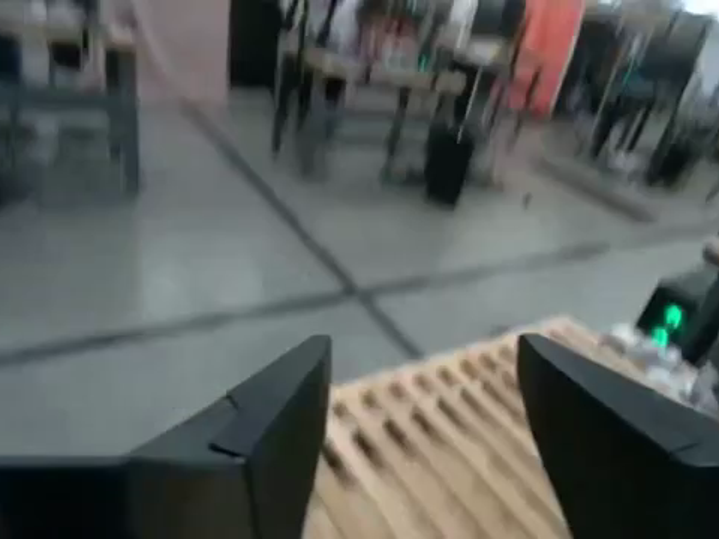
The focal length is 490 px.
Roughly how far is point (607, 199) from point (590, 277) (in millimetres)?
2059

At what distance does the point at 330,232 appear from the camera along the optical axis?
2.95 m

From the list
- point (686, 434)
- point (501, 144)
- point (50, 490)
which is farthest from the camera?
point (501, 144)

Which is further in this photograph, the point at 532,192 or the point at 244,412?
the point at 532,192

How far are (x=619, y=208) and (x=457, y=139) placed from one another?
2.23 metres

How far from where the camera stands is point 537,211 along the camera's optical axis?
159.97 inches

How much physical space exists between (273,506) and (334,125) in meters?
3.69

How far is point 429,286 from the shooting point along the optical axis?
262.5 centimetres

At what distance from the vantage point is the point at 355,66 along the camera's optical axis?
3.21 metres

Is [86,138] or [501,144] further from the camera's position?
[501,144]

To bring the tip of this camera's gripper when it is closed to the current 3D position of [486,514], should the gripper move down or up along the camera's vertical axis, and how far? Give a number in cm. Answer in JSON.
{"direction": "down", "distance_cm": 14.1}

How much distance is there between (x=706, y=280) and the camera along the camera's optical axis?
79.86 inches

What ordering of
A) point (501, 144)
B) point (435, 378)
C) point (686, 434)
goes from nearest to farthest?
1. point (686, 434)
2. point (435, 378)
3. point (501, 144)

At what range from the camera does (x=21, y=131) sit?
2.58m

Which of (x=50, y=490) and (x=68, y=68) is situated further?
(x=68, y=68)

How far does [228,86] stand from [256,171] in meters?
1.53

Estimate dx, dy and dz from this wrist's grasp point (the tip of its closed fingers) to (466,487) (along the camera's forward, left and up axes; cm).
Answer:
(22.0, -5.8, -13.0)

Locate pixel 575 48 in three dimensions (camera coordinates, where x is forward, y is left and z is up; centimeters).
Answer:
(529.4, -242.5, 247.5)

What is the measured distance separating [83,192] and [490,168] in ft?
11.27

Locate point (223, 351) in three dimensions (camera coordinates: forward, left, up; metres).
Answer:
(1.888, 0.518, -0.314)

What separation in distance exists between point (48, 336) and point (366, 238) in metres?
1.71

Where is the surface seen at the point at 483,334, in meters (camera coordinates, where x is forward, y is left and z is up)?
(2.326, -0.601, -0.316)

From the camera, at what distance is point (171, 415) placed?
5.179ft

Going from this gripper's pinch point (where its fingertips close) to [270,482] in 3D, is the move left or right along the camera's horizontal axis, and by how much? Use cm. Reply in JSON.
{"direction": "left", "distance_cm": 2.8}

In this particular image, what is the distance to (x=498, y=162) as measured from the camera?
5.00 metres

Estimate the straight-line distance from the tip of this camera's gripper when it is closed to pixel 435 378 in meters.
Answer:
0.32

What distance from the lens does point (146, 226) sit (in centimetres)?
257.7
